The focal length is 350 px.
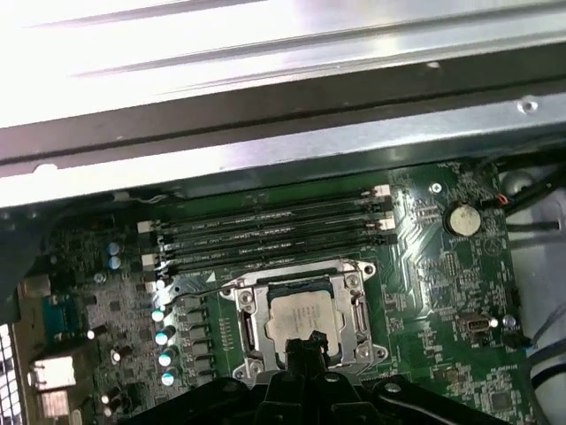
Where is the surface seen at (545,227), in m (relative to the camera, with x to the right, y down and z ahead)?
(0.187, 0.007, 0.246)

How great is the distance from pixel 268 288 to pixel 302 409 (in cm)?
13.3

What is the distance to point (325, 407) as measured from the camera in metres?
0.099

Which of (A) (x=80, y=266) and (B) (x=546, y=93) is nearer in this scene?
(B) (x=546, y=93)

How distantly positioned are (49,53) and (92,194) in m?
0.232

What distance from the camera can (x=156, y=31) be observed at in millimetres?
250

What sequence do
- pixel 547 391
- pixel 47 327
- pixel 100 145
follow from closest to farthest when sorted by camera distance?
pixel 100 145 < pixel 47 327 < pixel 547 391

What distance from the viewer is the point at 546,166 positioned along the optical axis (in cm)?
24.7

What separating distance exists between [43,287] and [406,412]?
8.18 inches

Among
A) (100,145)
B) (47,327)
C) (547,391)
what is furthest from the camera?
(547,391)

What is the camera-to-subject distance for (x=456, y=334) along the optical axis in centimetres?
23.1

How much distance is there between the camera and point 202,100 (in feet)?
0.263

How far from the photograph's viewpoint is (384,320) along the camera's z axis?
0.231 m

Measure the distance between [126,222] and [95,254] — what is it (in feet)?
0.097

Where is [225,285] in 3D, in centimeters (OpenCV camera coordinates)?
(-3.7, 4.5, 23.0)

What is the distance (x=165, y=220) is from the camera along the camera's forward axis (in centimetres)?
22.9

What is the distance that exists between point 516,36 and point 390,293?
20.5cm

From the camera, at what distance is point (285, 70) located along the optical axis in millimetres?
250

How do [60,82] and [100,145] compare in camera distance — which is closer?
[100,145]

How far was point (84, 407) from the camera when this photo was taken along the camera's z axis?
219 mm

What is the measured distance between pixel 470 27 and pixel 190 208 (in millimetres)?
236

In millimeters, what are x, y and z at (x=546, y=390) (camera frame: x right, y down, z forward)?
(186, 122, 244)

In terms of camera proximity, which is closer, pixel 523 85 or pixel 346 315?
pixel 523 85
